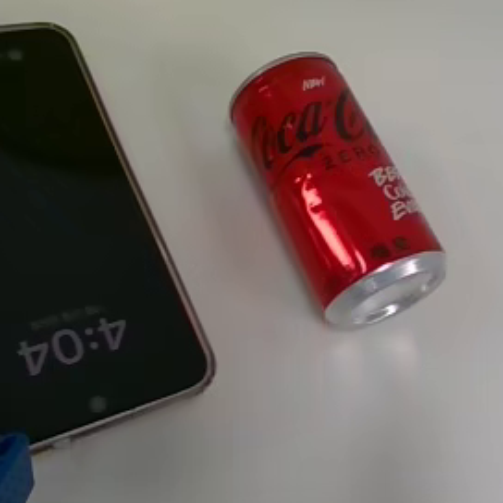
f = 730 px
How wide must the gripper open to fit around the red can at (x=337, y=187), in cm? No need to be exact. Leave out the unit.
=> 5
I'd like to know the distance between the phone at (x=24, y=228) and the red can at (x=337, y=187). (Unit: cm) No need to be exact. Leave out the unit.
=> 11
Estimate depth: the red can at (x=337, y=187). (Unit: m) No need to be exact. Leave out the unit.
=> 0.27
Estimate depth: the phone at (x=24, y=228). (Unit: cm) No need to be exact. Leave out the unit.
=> 24
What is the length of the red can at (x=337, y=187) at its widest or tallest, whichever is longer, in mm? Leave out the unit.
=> 112
